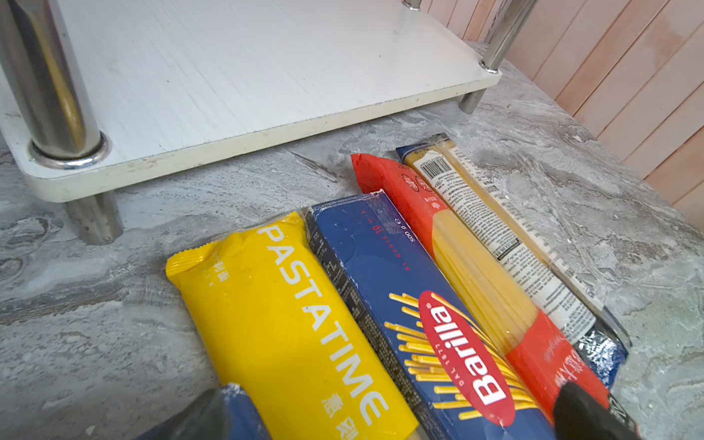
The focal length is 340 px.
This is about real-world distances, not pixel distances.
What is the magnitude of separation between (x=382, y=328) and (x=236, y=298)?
0.282 feet

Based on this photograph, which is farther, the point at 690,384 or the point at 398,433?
the point at 690,384

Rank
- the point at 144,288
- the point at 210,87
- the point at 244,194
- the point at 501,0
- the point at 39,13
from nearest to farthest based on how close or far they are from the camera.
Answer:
1. the point at 39,13
2. the point at 144,288
3. the point at 210,87
4. the point at 244,194
5. the point at 501,0

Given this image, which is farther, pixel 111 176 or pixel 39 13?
pixel 111 176

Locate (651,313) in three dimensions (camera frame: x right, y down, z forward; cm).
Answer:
(33.2, 9.7, 33.6)

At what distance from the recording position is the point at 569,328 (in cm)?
26.1

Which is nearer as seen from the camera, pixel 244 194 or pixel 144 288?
pixel 144 288

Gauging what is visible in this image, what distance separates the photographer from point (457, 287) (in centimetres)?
24.2

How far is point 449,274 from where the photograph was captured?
247 mm

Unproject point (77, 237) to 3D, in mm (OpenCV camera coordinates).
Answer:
(-166, 10, 228)

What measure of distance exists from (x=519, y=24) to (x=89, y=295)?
1.612ft

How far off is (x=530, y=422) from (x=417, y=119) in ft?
1.13

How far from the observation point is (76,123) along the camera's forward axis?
17.1cm

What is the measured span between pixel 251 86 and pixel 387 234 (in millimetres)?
146

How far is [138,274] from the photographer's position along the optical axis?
0.22m

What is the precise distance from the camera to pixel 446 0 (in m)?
0.66

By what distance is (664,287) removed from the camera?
372 millimetres

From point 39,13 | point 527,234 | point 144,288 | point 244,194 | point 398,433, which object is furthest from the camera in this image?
point 527,234

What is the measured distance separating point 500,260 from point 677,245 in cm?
37.9

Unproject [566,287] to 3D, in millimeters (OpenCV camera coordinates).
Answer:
(194, 57, 281)

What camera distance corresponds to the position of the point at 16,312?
0.20 metres

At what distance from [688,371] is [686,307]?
10.0 cm

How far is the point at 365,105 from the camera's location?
29.3 centimetres
